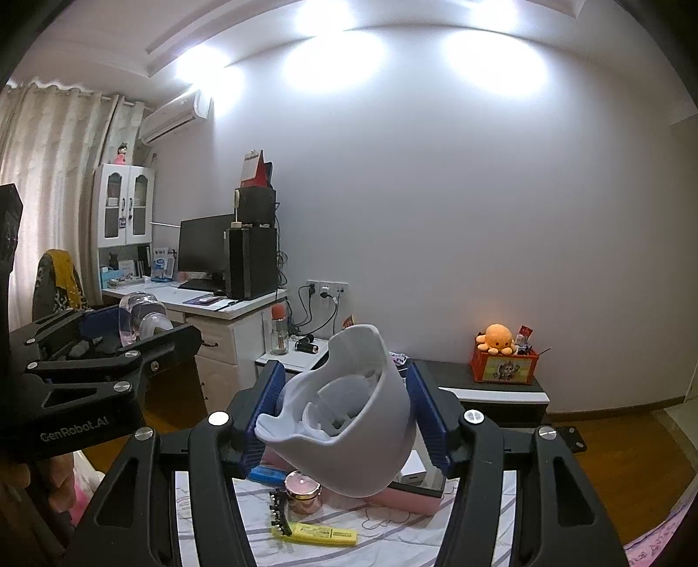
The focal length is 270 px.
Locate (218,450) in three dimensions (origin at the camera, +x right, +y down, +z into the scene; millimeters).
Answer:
(-37, 44, 63)

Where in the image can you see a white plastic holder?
[349,418]

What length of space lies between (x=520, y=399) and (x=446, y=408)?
4.008ft

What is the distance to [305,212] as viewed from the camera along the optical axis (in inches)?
56.79

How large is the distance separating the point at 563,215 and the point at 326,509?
1585mm

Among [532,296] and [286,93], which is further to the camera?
[286,93]

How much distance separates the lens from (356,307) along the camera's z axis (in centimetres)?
146.7

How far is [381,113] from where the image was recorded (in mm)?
1204

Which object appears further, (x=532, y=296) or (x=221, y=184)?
(x=221, y=184)

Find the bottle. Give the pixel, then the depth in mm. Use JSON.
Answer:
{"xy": [139, 315], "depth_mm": 143}

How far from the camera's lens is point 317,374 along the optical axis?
112 mm

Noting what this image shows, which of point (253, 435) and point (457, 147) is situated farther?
point (457, 147)

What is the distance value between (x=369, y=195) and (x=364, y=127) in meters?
0.405

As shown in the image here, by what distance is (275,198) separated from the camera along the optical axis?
4.525 feet

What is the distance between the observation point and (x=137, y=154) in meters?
1.700

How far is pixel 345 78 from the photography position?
1201 millimetres

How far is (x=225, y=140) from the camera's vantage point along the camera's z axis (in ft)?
4.937

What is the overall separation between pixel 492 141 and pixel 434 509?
4.967ft

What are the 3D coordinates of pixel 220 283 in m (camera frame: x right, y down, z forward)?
(-0.749, -0.092, 1.521)
